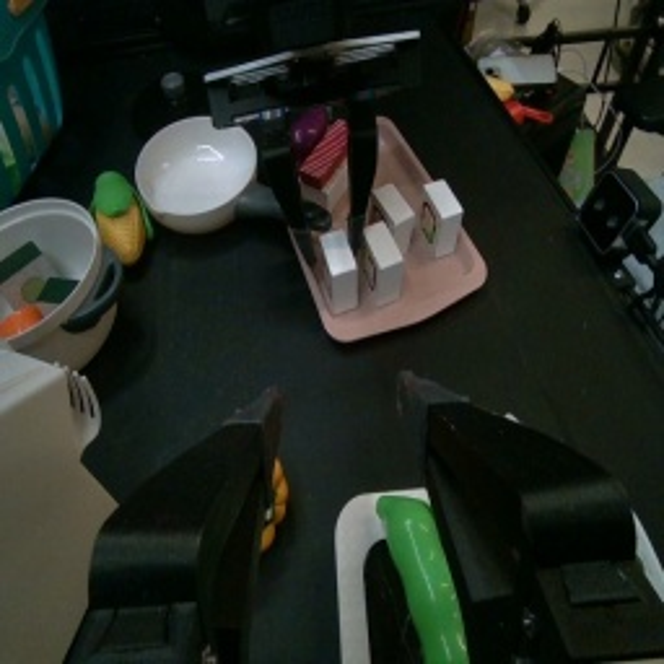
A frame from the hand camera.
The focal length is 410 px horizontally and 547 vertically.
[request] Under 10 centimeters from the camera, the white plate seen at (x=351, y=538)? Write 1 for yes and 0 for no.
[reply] 0
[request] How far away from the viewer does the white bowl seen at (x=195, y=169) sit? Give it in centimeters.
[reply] 39.4 centimeters
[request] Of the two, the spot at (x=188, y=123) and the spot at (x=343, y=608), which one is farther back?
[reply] The spot at (x=188, y=123)
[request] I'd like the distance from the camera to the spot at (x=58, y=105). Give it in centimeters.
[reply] 43.5 centimeters
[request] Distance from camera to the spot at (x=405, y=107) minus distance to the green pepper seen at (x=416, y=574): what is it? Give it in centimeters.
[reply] 27.8 centimeters
